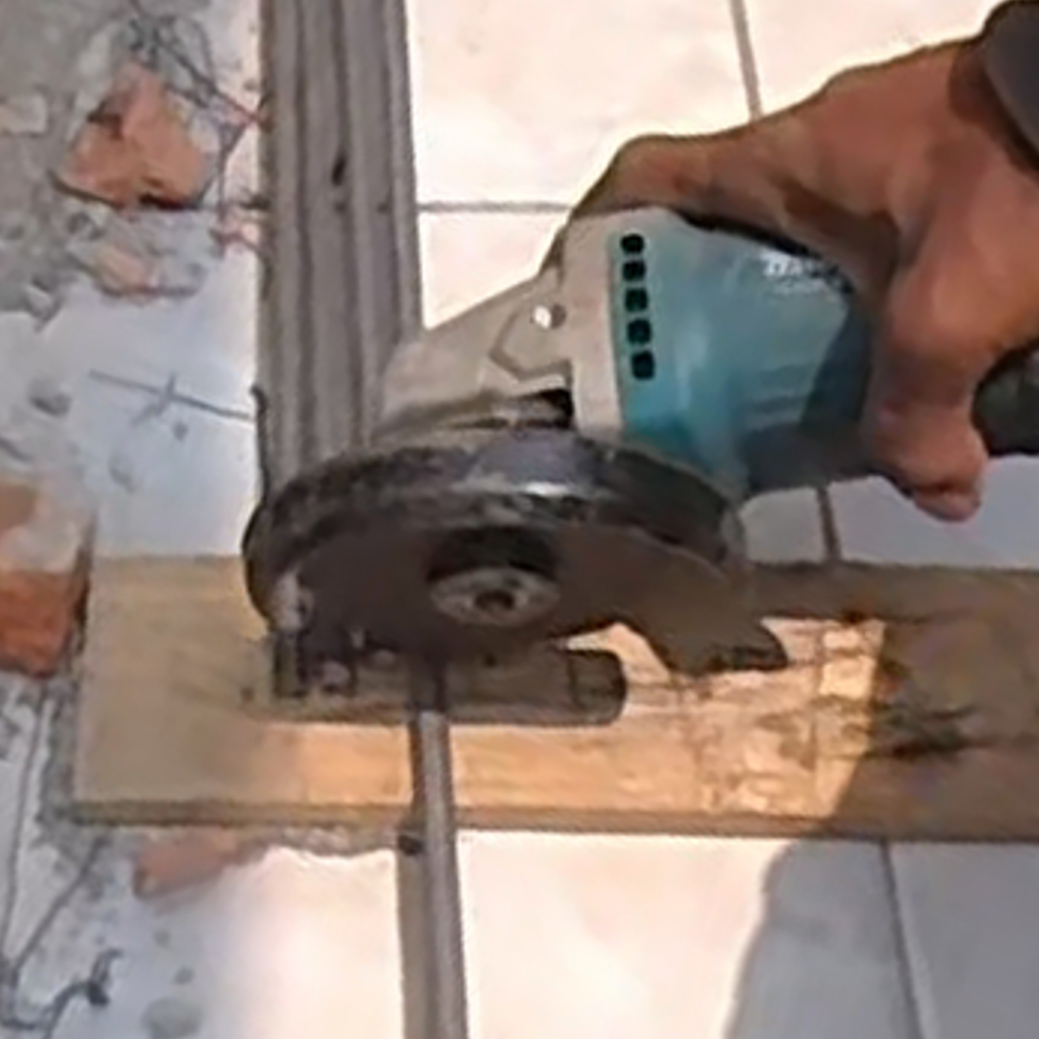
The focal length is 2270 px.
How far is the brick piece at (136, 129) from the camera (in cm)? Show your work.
Opposite edges: (62, 166), (211, 166)
Actual size ≈ 4.4 cm
Apparent size = 211 − 62 = 149 px
Depth = focal length × actual size ÷ apparent size = 2270 × 4.4 ÷ 149 = 67.0 cm
